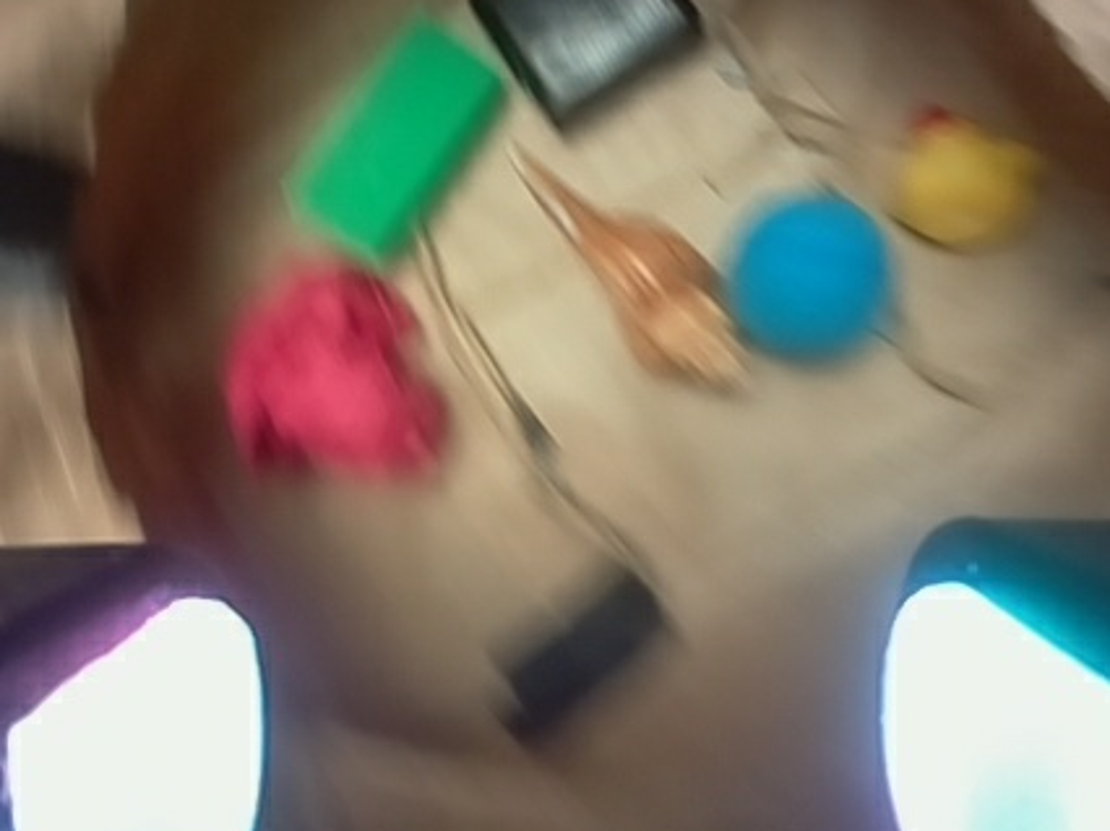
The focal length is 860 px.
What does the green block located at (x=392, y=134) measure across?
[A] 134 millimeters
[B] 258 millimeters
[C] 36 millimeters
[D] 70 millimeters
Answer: [C] 36 millimeters
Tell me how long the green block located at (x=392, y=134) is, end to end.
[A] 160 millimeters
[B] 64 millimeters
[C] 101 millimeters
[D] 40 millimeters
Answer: [B] 64 millimeters
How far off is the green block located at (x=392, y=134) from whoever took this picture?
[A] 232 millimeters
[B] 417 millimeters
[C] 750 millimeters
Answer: [A] 232 millimeters
